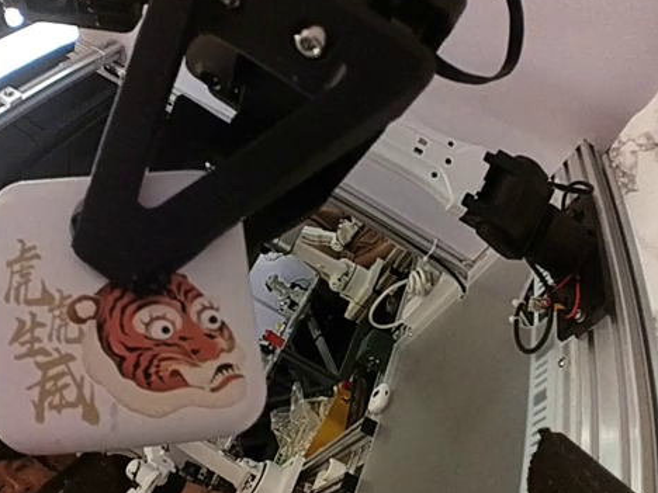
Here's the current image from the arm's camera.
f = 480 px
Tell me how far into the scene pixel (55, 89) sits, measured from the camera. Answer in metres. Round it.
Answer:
0.62 m
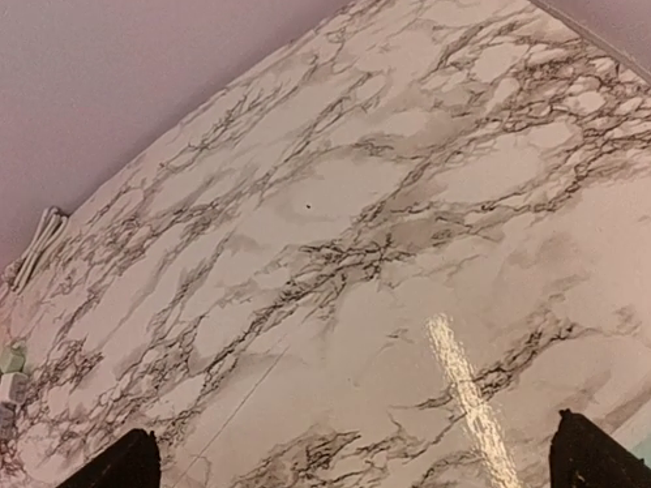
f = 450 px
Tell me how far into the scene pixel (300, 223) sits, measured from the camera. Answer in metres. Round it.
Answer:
0.37 m
